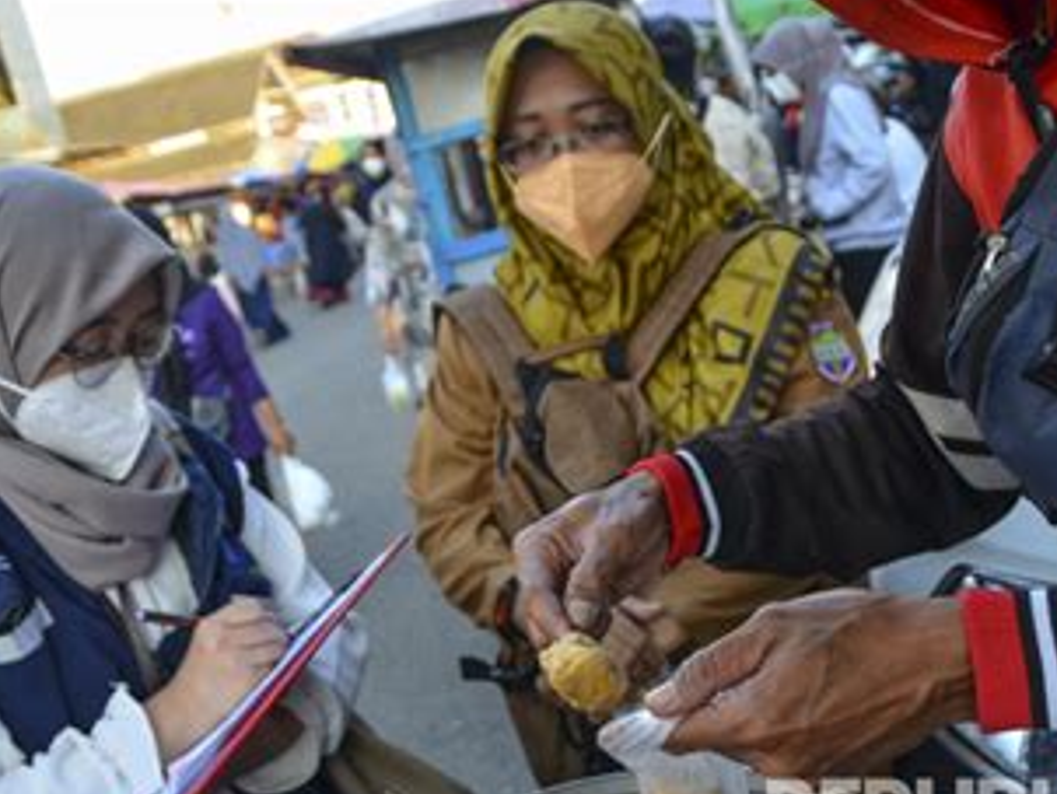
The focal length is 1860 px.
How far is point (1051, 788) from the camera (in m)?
1.416
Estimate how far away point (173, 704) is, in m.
1.266
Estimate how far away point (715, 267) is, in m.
1.560
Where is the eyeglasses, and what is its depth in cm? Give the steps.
Pixel: (565, 145)
Edge pixels: (502, 159), (631, 131)
Span in pixels = sqrt((631 - 502)^2 + (159 - 131)^2) = 132 px
Actual span: about 11.3 cm
Distance = focal length * actual span / span in pixels = 1860 * 11.3 / 132 = 159.2 cm
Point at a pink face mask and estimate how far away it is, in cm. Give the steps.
Pixel: (586, 197)
Edge pixels: (530, 218), (670, 120)
Span in pixels = sqrt((670 - 530)^2 + (218 - 120)^2) = 171 px
Actual span: about 14.3 cm
Distance = focal length * actual span / span in pixels = 1860 * 14.3 / 171 = 155.5 cm
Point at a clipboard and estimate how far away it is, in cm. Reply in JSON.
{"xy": [208, 753], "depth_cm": 117.6}
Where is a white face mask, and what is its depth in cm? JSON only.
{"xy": [78, 414], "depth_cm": 132.3}
